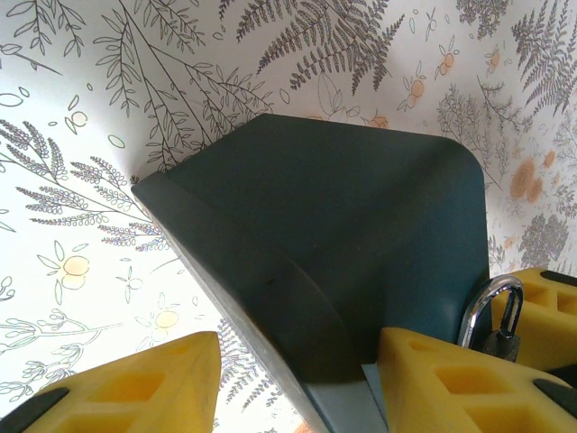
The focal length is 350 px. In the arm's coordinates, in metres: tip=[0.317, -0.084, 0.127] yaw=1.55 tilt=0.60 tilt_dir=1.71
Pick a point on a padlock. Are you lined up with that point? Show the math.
Padlock: pixel (501, 343)
Spot straight below the gripper: (298, 345)
Offset right in the picture ≈ 0.083 m
Offset up in the picture ≈ -0.028 m
Picture right, in the arm's axes = (cos(yaw), sin(yaw)) = (cos(1.55), sin(1.55)) = (0.021, 1.000)
Picture up, in the arm's axes = (-sin(yaw), cos(yaw)) = (-1.000, 0.021)
Move = offset right × picture right + offset up × picture up = 0.083 × (0.021, 1.000) + (-0.028) × (-1.000, 0.021) = (0.030, 0.082) m
Goal = tip + move = (0.317, -0.084) + (0.030, 0.082) = (0.347, -0.002) m
Length of the move = √(0.030² + 0.082²) = 0.087 m
Lined up (within 0.02 m)? 0.087 ≥ 0.02, so no
